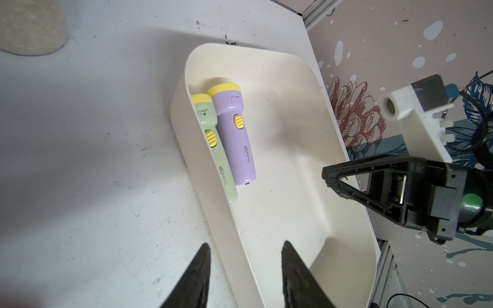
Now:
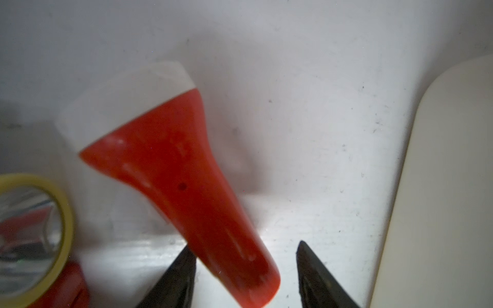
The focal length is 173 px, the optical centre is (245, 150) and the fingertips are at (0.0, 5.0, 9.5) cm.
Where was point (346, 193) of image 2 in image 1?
[145, 213]
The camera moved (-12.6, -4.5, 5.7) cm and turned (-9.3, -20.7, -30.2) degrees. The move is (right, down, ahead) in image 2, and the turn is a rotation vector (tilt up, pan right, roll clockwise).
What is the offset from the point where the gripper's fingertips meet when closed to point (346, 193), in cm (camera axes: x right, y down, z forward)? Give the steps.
Same point in image 1: (145, 213)
Lens distortion: small
With the camera's turn undone = (145, 213) rotated by (9.3, 20.7, 30.2) degrees = (208, 143)
Disparity in x = 208 - 346 = -138 px
Pixels from centre = 208 - 245 = -37 px
Depth = (focal length * move right - pixels from centre * move ahead) / disparity = (173 * (-12.6) - (-37) * 5.7) / (-138) = (-2179.8 - (-210.9)) / (-138) = -1968.9 / (-138) = 14.3 cm
Right of the camera ~ 8.4 cm
Down from the camera ~ 3.4 cm
Offset = (right, down, depth) - fingertips = (8.4, 3.4, 14.3) - (0.0, 5.0, 9.5) = (8.4, -1.6, 4.8) cm
Would the fingertips close on that exact spot? no
